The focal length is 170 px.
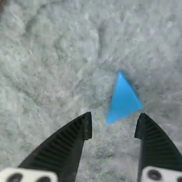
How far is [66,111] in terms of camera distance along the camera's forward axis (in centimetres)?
14.8

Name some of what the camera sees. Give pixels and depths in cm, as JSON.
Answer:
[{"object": "blue triangle", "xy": [123, 100], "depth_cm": 13.6}]

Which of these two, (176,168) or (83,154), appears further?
(83,154)

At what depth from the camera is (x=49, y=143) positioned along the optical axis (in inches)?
3.76

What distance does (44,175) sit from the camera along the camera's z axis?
0.239 ft

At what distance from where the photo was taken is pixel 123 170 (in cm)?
17.5

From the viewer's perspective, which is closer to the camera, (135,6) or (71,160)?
(71,160)

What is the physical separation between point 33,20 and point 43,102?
2.48 inches

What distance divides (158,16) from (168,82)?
49mm

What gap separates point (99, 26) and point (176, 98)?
83 mm

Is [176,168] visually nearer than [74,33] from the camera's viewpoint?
Yes

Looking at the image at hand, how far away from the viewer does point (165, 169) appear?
75mm

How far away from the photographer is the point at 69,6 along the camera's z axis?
0.113m

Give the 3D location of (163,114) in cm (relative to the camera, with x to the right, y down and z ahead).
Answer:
(6.1, 2.0, 14.1)

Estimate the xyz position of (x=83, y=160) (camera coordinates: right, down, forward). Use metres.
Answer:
(-0.008, 0.070, 0.173)

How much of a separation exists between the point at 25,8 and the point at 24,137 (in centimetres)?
11.0

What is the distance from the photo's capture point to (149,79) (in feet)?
0.424

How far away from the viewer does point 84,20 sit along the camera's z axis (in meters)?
0.115
